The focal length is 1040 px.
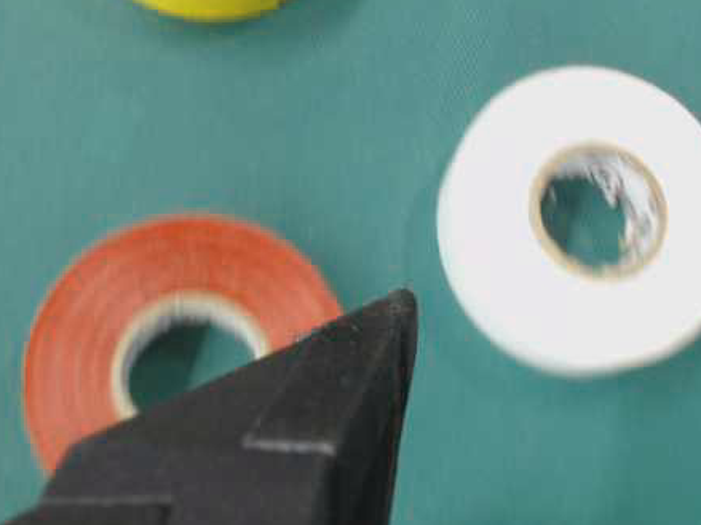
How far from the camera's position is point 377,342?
12.5 centimetres

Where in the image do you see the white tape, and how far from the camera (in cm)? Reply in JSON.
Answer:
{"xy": [590, 217], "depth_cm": 28.0}

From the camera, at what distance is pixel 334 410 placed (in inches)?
3.87

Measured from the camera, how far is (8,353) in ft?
0.842

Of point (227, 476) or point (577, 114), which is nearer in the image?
point (227, 476)

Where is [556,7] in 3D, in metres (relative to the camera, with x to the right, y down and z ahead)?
(0.059, -0.073, 0.296)

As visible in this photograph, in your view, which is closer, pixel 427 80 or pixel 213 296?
pixel 213 296

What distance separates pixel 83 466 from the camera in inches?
3.38

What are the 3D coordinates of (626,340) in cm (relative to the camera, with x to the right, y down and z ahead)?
(6.8, 1.9, 25.2)

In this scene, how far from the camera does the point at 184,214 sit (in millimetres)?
270

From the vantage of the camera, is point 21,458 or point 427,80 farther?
point 427,80

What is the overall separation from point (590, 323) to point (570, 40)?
0.291 feet

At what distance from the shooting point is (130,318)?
243mm

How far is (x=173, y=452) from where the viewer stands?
0.088 meters

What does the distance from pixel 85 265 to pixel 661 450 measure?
0.500 feet

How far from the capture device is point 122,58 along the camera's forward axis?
27.9 cm

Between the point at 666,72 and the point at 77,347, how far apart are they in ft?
0.585

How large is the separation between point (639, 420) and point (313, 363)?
176 mm
